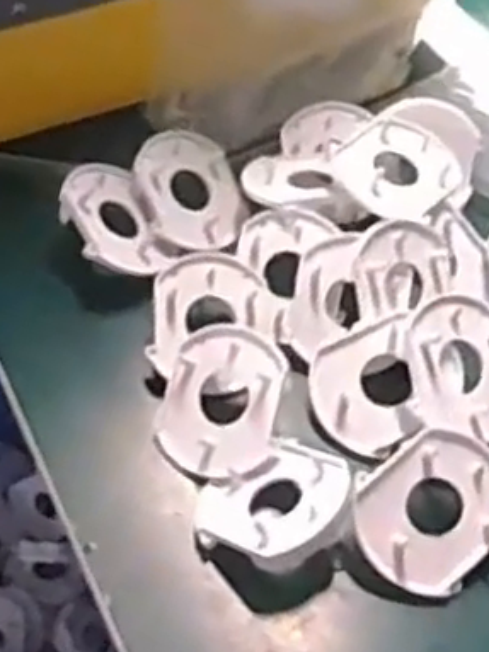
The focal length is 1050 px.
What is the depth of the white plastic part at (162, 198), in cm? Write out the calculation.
Edges: (167, 130), (212, 250)
True span ≈ 7.0 cm
Apparent span = √((212 − 167)² + (250 − 130)²) = 128 px
Depth = focal length × true span ÷ apparent span = 1050 × 7.0 ÷ 128 = 57.4 cm
